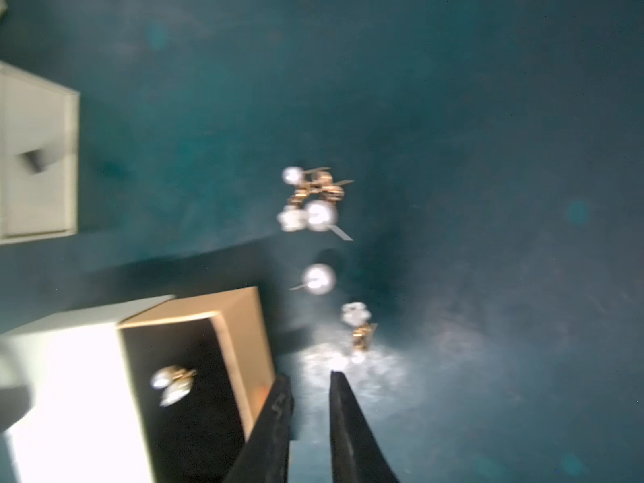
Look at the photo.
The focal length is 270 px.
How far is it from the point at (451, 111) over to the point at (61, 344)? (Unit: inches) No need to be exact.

9 in.

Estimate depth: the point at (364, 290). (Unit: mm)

153 mm.

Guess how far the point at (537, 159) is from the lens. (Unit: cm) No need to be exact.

15 cm.

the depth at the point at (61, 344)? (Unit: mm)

135 mm.

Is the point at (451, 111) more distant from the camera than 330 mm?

Nope.

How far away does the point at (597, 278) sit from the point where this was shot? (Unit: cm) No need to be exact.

15 cm.

